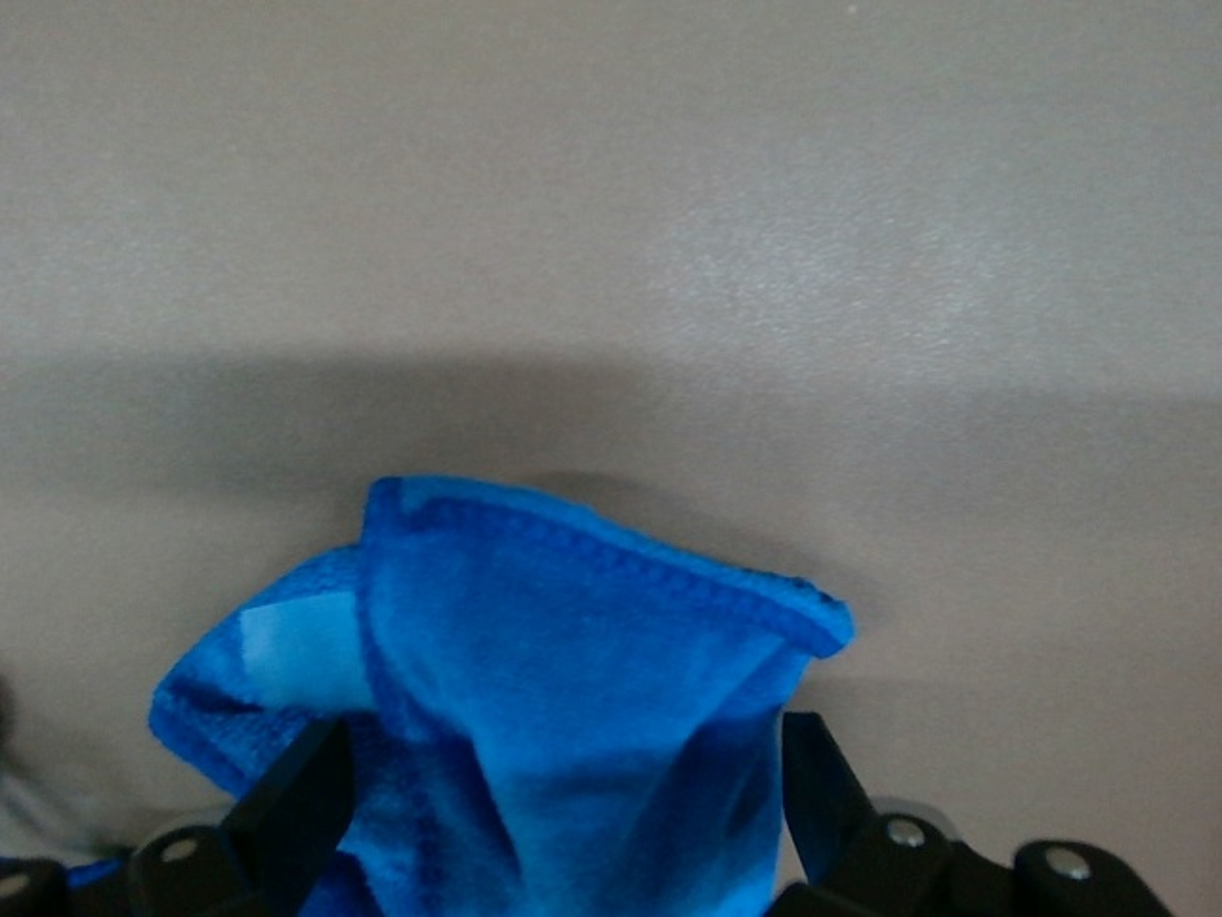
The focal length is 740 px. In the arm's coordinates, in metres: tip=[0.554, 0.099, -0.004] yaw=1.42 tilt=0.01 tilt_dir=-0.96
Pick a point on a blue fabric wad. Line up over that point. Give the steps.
Blue fabric wad: pixel (558, 686)
Where the gripper would land: (566, 730)
Offset right in the picture ~ 0.001 m
Offset up in the picture ~ 0.022 m
Picture right, in the arm's axes = (cos(yaw), sin(yaw)) = (cos(1.42), sin(1.42)) = (0.150, 0.989)
Picture up, in the arm's axes = (-sin(yaw), cos(yaw)) = (-0.989, 0.150)
Move = offset right * picture right + offset up * picture up = 0.001 * (0.150, 0.989) + 0.022 * (-0.989, 0.150) = (-0.022, 0.004) m
Goal = tip + move = (0.554, 0.099) + (-0.022, 0.004) = (0.532, 0.103) m
Distance to move = sqrt((-0.022)**2 + 0.004**2) = 0.022 m
Lined up before the move (within 0.02 m)? 0.022 >= 0.02, so no
